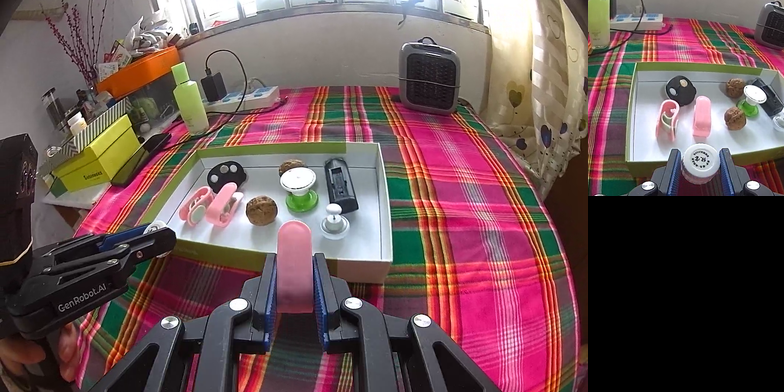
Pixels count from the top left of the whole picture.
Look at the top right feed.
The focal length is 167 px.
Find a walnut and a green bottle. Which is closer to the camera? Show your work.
Walnut: pixel (734, 118), depth ≈ 19.0 cm
Green bottle: pixel (599, 13), depth ≈ 23.4 cm
Depths: 19.0 < 23.4
Closer to the camera: walnut
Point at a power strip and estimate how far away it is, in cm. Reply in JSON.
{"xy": [624, 22], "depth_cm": 34.0}
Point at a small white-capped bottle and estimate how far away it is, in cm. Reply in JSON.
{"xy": [700, 162], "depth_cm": 11.0}
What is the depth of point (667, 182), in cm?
8.2
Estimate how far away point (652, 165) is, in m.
0.128
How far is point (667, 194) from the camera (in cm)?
7.4
